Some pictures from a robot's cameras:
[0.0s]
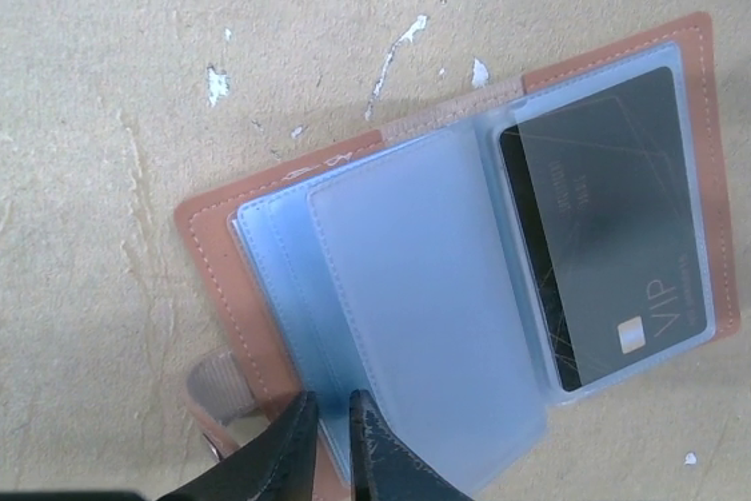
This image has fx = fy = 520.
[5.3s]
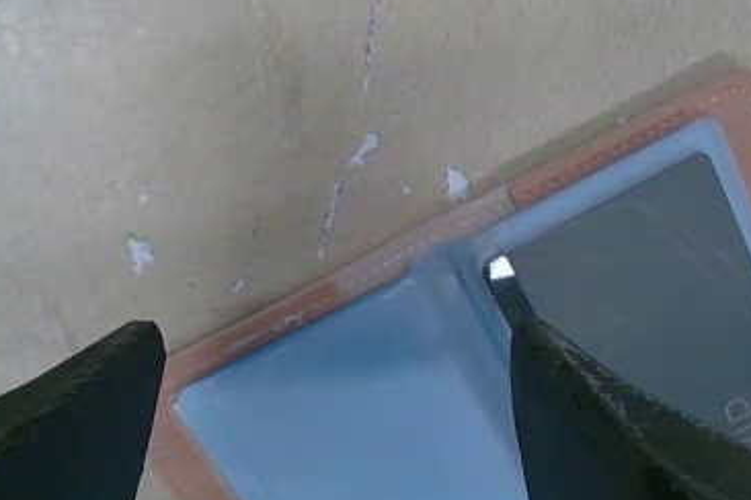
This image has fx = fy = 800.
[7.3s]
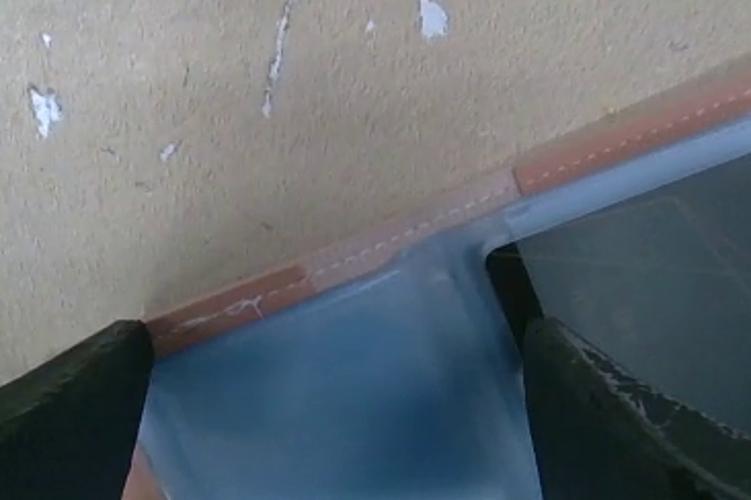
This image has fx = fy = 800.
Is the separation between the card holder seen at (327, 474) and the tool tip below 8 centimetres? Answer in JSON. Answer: {"value": true}
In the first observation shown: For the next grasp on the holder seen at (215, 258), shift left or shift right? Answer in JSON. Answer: {"value": "left"}
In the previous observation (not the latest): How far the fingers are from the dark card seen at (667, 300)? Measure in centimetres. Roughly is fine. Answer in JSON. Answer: {"value_cm": 8}
